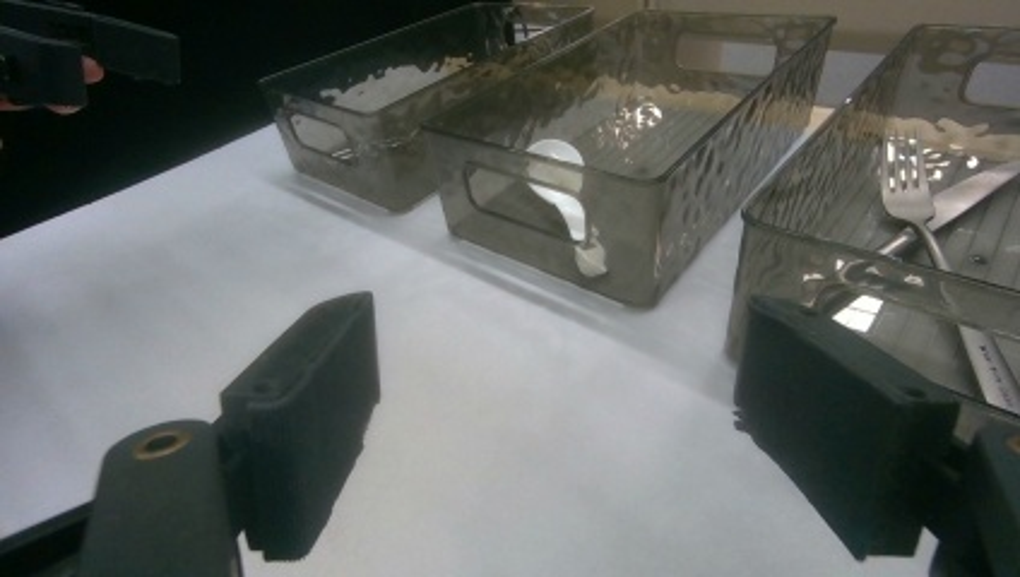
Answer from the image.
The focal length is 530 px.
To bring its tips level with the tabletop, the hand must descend 0.115 m.
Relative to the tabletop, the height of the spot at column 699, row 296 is 0.000 m.
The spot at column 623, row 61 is 0.041 m above the tabletop.
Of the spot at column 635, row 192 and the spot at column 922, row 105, the spot at column 635, row 192 is higher.
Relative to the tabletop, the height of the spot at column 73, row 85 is 0.144 m.
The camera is 0.193 m above the tabletop.
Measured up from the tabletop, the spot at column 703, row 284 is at 0.000 m.
